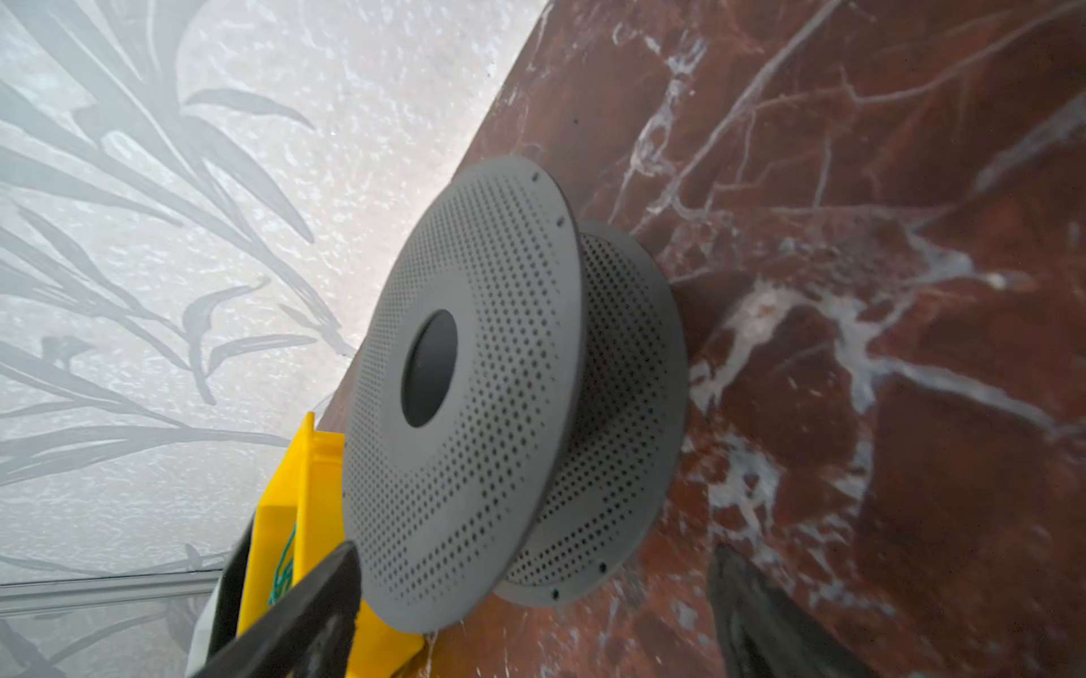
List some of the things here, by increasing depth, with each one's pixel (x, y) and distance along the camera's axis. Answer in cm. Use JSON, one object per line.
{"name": "gray perforated spool", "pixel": [436, 512], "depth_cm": 14.6}
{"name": "gray perforated spool", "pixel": [612, 483], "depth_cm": 16.6}
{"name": "yellow plastic bin", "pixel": [298, 521], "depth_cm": 23.5}

